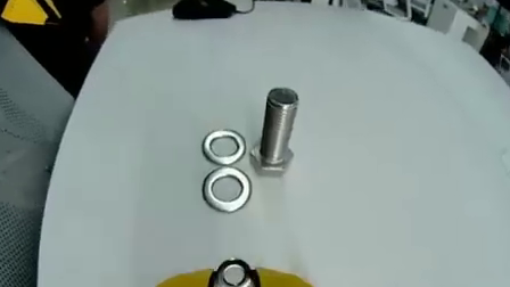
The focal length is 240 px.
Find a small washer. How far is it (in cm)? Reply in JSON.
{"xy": [221, 134], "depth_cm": 20.6}
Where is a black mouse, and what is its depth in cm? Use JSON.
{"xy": [200, 7], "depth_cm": 34.5}
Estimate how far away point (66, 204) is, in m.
0.171
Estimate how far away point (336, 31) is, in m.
0.342
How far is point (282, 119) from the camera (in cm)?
13.8
